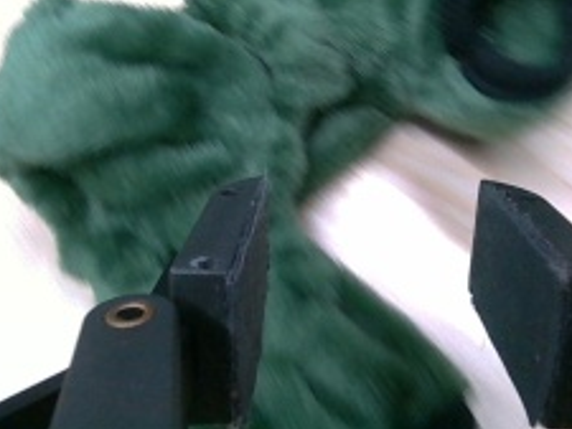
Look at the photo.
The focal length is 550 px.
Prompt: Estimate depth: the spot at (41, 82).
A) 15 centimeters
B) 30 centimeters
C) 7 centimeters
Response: A

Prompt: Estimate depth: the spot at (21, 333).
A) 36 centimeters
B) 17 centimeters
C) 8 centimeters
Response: B

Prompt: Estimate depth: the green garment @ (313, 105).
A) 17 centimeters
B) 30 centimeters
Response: A

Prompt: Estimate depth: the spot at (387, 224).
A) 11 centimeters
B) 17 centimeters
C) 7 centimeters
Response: B

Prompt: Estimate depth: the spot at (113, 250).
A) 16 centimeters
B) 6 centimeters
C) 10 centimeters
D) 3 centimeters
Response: A

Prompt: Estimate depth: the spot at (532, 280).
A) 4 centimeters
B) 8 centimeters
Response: B

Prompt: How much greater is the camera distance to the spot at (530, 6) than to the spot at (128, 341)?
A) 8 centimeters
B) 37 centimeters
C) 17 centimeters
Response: A

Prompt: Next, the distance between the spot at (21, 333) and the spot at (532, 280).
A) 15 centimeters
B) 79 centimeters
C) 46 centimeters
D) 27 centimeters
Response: A

